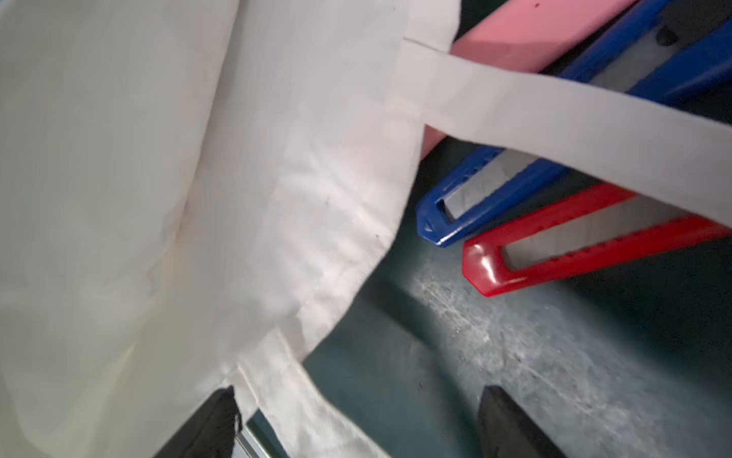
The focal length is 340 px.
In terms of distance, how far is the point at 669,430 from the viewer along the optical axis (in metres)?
0.12

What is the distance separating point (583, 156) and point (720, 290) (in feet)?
0.20

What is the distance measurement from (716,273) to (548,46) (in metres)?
0.09

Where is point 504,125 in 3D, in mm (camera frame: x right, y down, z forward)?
(47, -34, 120)

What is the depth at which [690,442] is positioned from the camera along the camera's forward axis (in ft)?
0.40

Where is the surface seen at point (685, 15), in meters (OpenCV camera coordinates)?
(0.094, -0.059, 0.105)

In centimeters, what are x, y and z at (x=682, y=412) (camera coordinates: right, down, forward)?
(10.4, 5.6, 12.3)

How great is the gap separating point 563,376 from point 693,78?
0.10 m

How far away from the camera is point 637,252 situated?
0.388 feet

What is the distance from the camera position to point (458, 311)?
0.16m

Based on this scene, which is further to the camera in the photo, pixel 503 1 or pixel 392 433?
pixel 392 433

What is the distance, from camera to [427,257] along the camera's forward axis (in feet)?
0.55

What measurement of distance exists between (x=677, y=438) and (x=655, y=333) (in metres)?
0.03

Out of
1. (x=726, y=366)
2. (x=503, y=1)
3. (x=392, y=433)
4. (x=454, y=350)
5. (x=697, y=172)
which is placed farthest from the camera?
(x=392, y=433)

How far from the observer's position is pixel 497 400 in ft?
0.30

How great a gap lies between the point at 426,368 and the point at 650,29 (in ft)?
0.49

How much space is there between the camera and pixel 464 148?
0.502ft

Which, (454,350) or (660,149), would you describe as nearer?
(660,149)

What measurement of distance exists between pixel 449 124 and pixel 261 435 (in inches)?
9.29

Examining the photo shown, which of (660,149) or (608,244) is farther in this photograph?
(608,244)

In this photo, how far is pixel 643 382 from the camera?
0.13m

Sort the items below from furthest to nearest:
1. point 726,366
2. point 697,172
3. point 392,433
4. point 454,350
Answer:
1. point 392,433
2. point 454,350
3. point 726,366
4. point 697,172

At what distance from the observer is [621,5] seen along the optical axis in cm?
11.4
